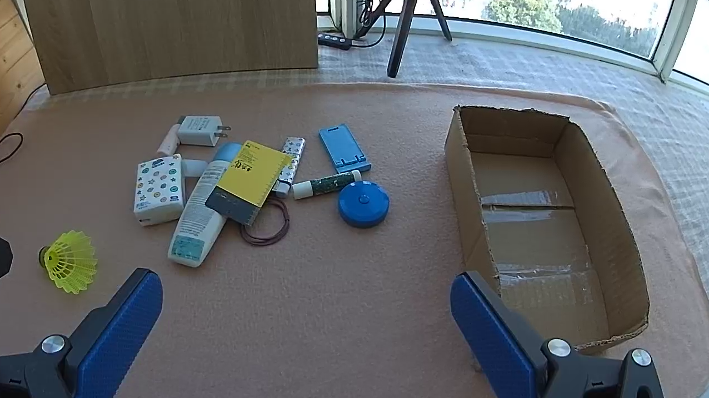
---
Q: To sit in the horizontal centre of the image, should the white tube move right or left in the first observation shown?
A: right
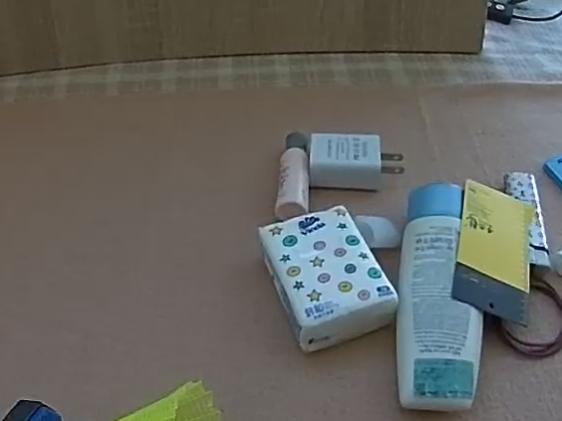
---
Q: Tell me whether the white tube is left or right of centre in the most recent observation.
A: right
